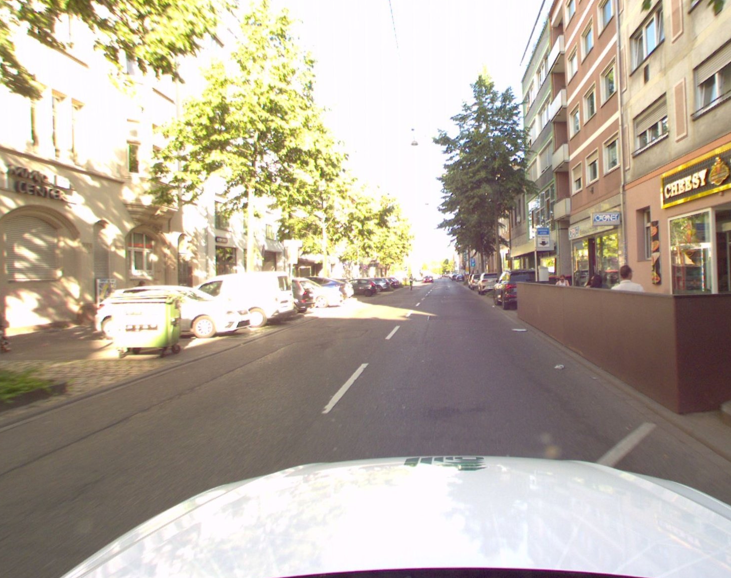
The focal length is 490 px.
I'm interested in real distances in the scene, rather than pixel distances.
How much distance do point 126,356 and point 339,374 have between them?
5967 millimetres

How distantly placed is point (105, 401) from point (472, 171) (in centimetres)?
2522

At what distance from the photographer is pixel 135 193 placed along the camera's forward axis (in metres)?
20.6

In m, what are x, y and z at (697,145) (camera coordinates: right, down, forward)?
(8.80, -3.74, 11.56)

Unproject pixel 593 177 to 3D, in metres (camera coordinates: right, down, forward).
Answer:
(11.99, -5.75, 23.71)

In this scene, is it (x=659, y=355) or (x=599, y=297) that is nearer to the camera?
(x=659, y=355)

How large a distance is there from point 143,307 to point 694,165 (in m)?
13.7

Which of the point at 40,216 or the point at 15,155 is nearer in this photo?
the point at 15,155

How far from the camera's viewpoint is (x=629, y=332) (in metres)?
6.02

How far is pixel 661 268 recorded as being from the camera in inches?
544

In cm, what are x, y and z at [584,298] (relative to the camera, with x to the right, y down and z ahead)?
(392, 17, 816)

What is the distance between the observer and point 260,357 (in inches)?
407

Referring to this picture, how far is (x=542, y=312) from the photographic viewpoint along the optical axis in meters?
11.8

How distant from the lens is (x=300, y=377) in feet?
24.9

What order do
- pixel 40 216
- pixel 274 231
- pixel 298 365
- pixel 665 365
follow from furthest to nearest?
pixel 274 231 > pixel 40 216 > pixel 298 365 > pixel 665 365

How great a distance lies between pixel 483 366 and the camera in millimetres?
7683

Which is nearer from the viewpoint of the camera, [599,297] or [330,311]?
[599,297]

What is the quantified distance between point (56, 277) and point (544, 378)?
660 inches

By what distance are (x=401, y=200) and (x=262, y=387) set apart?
5832 cm

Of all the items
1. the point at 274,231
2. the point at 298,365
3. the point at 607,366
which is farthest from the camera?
the point at 274,231

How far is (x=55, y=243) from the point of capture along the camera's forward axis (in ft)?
58.2

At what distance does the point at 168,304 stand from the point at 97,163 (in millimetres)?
10938

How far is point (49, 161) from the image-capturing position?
55.5 ft
